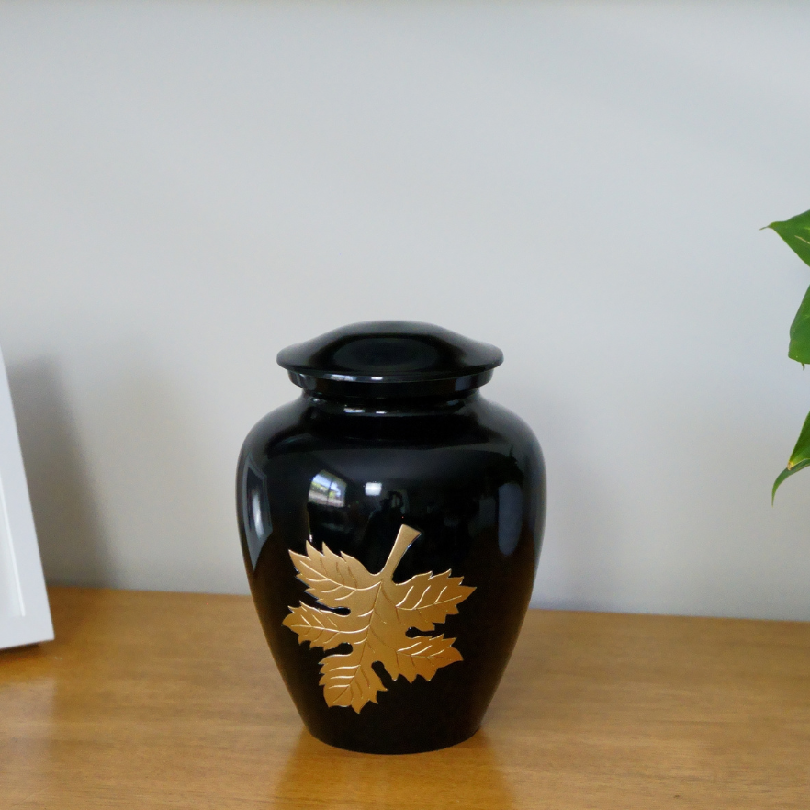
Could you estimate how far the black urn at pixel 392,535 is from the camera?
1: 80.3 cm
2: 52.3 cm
1: 80.3 cm
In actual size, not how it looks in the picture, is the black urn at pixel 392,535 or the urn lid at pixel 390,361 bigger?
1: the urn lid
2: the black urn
2: the black urn
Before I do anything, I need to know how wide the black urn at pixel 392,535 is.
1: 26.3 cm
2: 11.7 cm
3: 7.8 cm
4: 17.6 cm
4: 17.6 cm
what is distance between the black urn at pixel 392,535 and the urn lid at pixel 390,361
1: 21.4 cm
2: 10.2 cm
2: 10.2 cm
